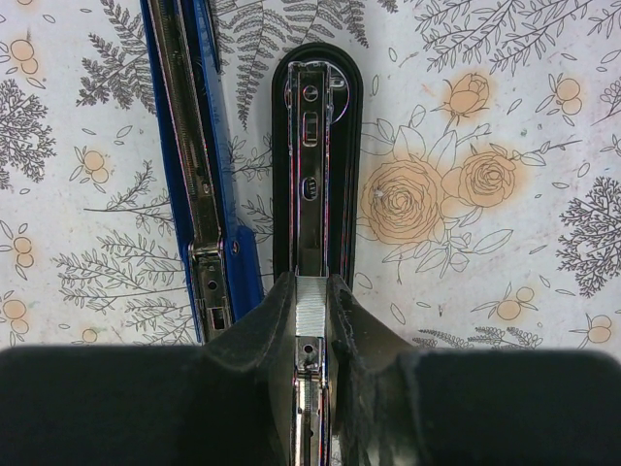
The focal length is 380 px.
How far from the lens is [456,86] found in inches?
6.80

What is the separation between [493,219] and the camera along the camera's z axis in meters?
0.18

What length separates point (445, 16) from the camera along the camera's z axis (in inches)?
6.60

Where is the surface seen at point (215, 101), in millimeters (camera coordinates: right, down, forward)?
(-43, -60, 168)

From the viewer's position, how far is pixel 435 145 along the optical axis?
0.18m

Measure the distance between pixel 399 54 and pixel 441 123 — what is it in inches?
1.45

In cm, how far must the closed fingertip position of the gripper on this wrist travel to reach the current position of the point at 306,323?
2.7

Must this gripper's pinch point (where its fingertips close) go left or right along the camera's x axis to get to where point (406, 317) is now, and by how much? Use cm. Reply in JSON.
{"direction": "right", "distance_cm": 4.8}

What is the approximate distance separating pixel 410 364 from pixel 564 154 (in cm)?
18.4

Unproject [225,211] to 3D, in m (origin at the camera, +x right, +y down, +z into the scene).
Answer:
(-0.038, -0.011, 0.165)

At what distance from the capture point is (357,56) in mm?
172

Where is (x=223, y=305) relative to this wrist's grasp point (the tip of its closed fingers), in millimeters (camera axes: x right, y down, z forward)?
(-39, 11, 17)

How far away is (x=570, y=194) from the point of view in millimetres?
178

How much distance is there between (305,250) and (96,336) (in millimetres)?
130

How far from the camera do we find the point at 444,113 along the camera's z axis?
17.5cm

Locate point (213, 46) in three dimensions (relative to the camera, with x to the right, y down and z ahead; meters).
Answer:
(-0.045, -0.086, 0.169)

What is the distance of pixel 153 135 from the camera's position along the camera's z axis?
183 mm

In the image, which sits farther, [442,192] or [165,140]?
[442,192]

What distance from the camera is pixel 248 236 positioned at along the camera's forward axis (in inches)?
7.28

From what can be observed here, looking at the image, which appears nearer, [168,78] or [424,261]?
[168,78]

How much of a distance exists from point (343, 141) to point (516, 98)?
8.2cm

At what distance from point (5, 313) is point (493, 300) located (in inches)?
10.16

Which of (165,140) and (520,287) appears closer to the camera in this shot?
(165,140)

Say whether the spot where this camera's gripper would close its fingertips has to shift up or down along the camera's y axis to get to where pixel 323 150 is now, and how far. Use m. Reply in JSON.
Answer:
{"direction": "up", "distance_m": 0.053}
